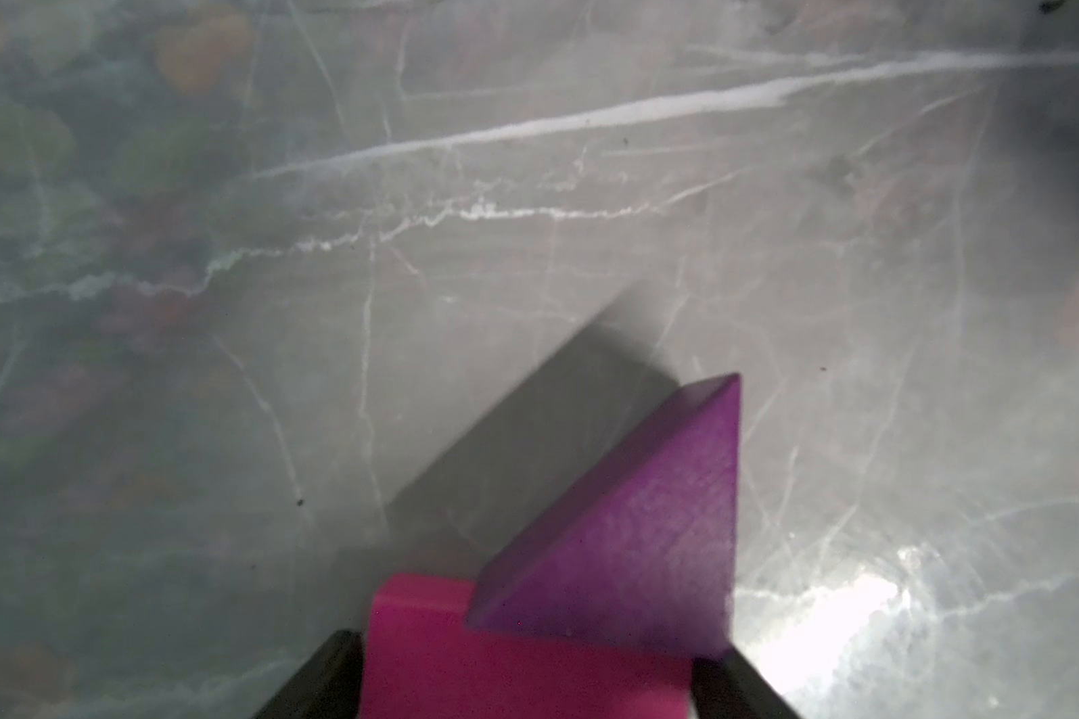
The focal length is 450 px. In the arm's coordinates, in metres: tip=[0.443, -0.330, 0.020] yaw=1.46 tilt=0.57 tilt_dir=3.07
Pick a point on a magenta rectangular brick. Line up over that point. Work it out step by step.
Magenta rectangular brick: at (517, 710)
Spot straight below the gripper: (537, 651)
Offset right in the picture ≈ -0.004 m
Offset up in the picture ≈ -0.004 m
Picture right, in the arm's axes = (cos(yaw), sin(yaw)) = (cos(1.46), sin(1.46)) = (0.111, 0.994)
Picture up, in the arm's axes = (-sin(yaw), cos(yaw)) = (-0.994, 0.111)
Move = offset right * picture right + offset up * picture up = -0.004 * (0.111, 0.994) + (-0.004) * (-0.994, 0.111) = (0.004, -0.004) m
Goal = tip + move = (0.443, -0.330) + (0.004, -0.004) = (0.447, -0.334) m
Length of the move = sqrt(0.004^2 + (-0.004)^2) = 0.006 m
Lined up before moving (within 0.02 m)? 0.006 < 0.02, so yes
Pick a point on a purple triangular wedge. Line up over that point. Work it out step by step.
Purple triangular wedge: at (624, 548)
Spot straight below the gripper: (537, 651)
Offset right in the picture ≈ 0.015 m
Offset up in the picture ≈ 0.024 m
Picture right, in the arm's axes = (cos(yaw), sin(yaw)) = (cos(1.46), sin(1.46)) = (0.111, 0.994)
Picture up, in the arm's axes = (-sin(yaw), cos(yaw)) = (-0.994, 0.111)
Move = offset right * picture right + offset up * picture up = 0.015 * (0.111, 0.994) + 0.024 * (-0.994, 0.111) = (-0.022, 0.018) m
Goal = tip + move = (0.443, -0.330) + (-0.022, 0.018) = (0.421, -0.312) m
Length of the move = sqrt((-0.022)^2 + 0.018^2) = 0.028 m
Lined up before moving (within 0.02 m)? 0.028 >= 0.02, so no
